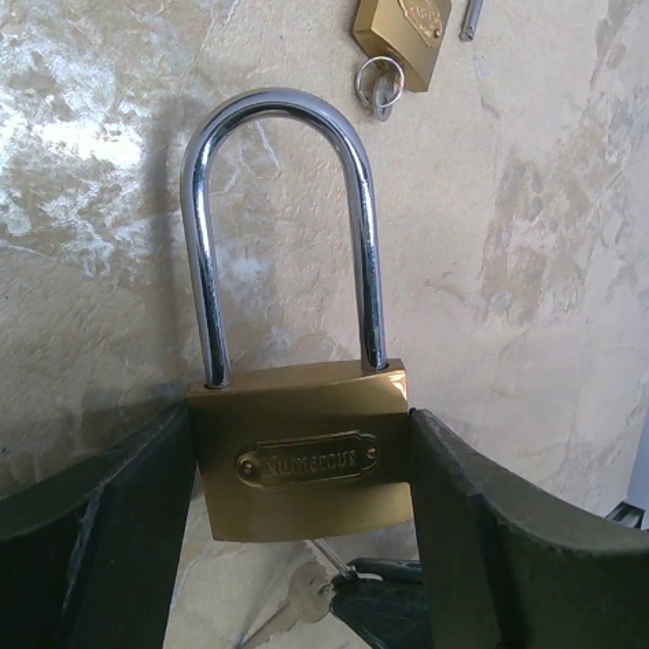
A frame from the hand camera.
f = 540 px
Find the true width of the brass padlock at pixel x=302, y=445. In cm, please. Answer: ~4.5 cm
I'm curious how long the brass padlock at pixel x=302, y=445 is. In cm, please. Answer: ~11.4 cm
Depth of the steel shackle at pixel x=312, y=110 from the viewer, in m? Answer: ~0.122 m
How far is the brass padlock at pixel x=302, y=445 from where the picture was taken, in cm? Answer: ~13.7 cm
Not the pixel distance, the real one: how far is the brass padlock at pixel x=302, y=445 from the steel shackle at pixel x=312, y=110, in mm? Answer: ~81 mm
